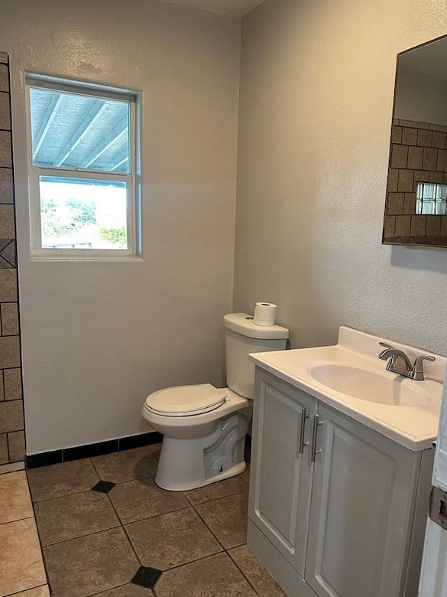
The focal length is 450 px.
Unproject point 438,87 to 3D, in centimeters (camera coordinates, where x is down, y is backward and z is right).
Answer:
(-71, -152, 73)

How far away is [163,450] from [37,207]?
144 centimetres

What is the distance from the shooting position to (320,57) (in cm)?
204

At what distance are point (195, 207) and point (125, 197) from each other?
41 cm

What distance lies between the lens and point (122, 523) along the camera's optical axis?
2.05m

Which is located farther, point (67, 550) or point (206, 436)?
point (206, 436)

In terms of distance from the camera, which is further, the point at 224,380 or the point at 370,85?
the point at 224,380

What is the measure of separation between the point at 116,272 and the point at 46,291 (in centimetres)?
38

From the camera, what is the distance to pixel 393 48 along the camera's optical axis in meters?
1.68

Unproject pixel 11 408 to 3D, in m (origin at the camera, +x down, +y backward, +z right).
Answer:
(0.58, -2.41, -1.13)

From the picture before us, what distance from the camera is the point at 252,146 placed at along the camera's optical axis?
8.53 feet

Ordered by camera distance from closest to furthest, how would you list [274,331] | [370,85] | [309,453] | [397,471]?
[397,471] → [309,453] → [370,85] → [274,331]

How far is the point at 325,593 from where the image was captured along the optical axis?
144 cm

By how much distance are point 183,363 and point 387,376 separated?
145 cm

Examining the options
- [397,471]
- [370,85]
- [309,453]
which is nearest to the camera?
[397,471]

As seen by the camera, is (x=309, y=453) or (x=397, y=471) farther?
(x=309, y=453)

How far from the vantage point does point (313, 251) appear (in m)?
2.14

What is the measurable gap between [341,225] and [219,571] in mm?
1510

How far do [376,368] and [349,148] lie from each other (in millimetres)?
920

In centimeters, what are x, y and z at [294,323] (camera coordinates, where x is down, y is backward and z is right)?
(13, -229, 36)

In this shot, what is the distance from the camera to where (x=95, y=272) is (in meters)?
2.50

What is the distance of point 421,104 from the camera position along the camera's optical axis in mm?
1588

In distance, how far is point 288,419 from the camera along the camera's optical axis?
5.28 ft
